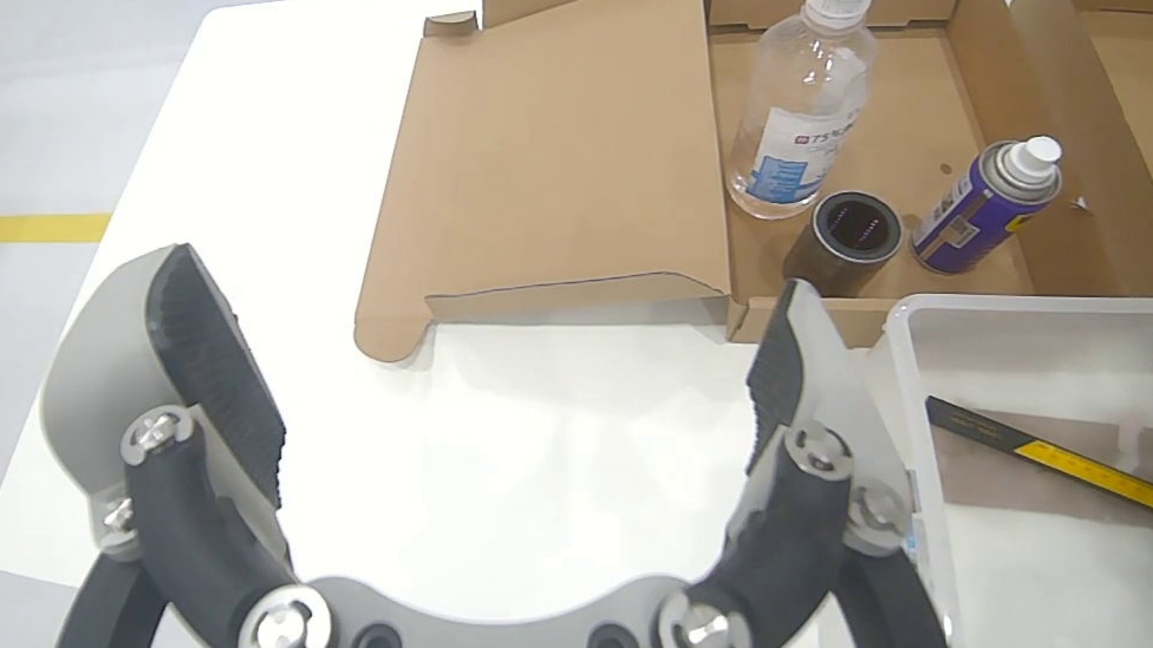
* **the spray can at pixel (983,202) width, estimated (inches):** 1.8
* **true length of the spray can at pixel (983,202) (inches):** 4.4
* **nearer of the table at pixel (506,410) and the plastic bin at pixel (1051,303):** plastic bin
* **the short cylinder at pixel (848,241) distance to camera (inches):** 13.6
